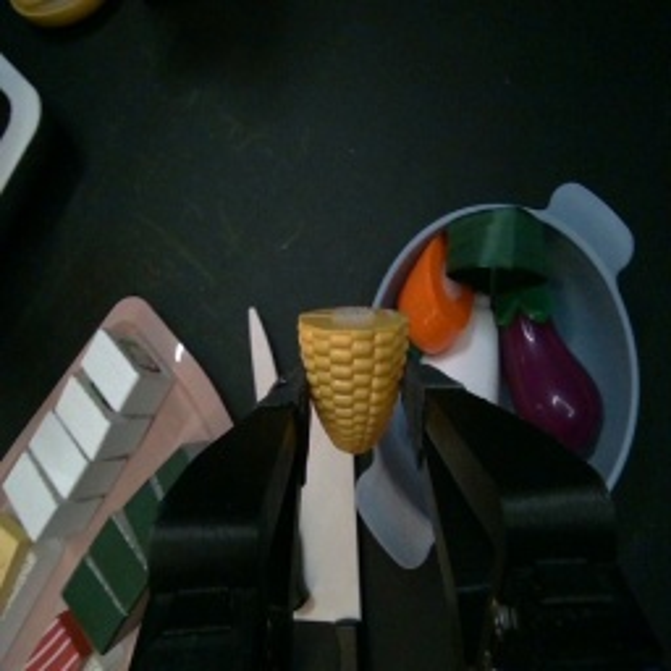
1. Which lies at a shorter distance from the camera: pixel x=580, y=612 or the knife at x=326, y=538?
pixel x=580, y=612
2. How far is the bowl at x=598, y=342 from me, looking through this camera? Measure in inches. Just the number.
6.8
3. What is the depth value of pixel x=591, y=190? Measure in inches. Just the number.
8.4
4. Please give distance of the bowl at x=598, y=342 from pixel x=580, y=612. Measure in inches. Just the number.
5.2
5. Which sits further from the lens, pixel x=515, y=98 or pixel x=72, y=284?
pixel x=72, y=284
